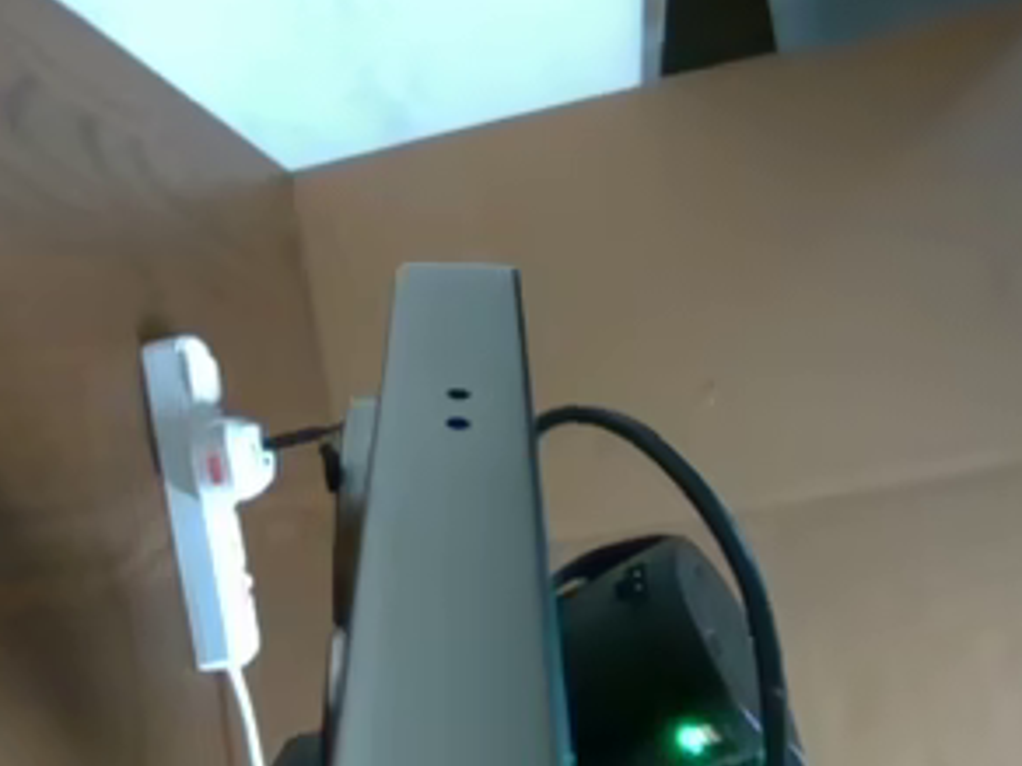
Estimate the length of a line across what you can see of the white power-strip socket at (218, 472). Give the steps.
True size ~ 20.5 cm
Endpoints: (193, 337), (252, 654)
Apparent size = sqrt((252 - 193)**2 + (654 - 337)**2) = 322 px
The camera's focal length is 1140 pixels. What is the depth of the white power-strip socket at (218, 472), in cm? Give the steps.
Depth = focal length * true size / apparent size = 1140 * 20.5 / 322 = 72.6 cm
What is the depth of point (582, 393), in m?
1.06
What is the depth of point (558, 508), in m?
1.04
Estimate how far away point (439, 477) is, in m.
0.10
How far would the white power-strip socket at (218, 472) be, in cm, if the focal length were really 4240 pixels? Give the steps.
Depth = focal length * true size / apparent size = 4240 * 20.5 / 322 = 269.9 cm
